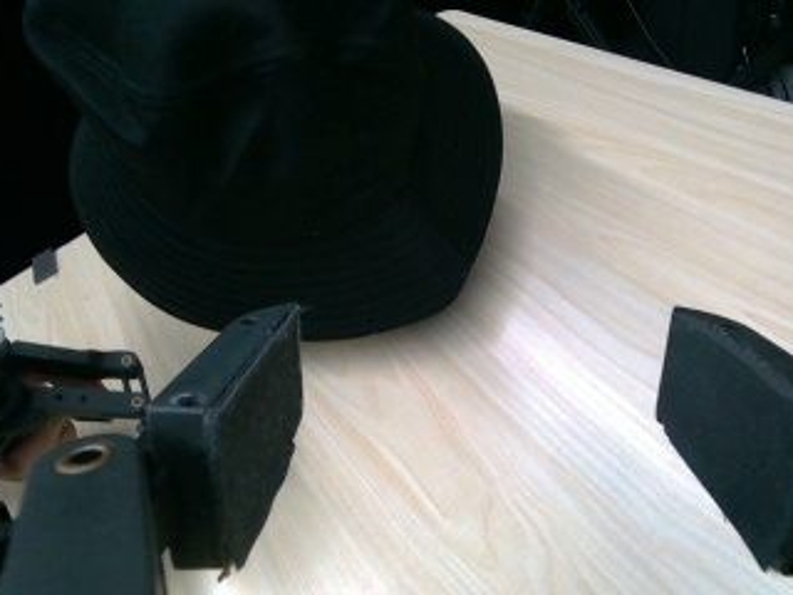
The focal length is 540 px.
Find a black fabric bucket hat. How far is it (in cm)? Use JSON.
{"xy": [276, 159], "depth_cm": 22.9}
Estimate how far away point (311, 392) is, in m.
0.334
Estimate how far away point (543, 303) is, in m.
0.322
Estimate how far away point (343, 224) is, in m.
0.263
